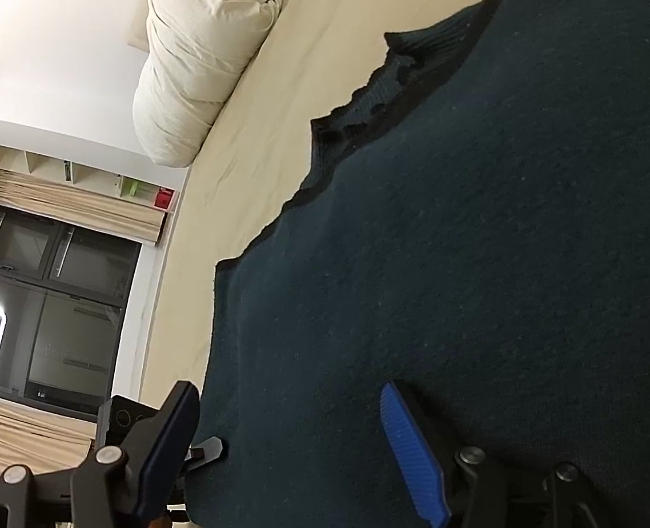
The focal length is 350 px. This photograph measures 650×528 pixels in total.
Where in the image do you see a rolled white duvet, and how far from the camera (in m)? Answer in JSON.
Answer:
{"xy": [201, 52], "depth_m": 0.924}

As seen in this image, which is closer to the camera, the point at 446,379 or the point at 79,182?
the point at 446,379

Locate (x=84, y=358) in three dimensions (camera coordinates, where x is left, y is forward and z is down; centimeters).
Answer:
(179.2, 211.9, 68.9)

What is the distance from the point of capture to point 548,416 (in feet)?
0.245

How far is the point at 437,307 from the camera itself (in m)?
0.122

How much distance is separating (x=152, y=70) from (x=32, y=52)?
1.487 m

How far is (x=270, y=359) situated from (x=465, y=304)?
0.457 ft

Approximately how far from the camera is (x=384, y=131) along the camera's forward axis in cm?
18.8

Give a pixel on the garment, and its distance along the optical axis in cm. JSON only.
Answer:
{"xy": [516, 241], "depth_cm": 9.9}

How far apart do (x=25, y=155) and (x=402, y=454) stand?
3042 mm

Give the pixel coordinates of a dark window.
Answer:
(41, 310)

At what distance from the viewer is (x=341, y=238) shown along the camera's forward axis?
0.615 feet

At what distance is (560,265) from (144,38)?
224.0 cm

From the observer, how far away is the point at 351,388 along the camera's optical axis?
148 millimetres

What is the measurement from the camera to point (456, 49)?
150mm

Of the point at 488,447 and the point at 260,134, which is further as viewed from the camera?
the point at 260,134

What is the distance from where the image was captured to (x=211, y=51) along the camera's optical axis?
0.923 metres

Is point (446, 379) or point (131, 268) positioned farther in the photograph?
point (131, 268)

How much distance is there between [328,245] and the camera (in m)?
0.197

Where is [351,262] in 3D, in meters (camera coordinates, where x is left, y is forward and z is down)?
(-0.013, 0.176, -0.001)
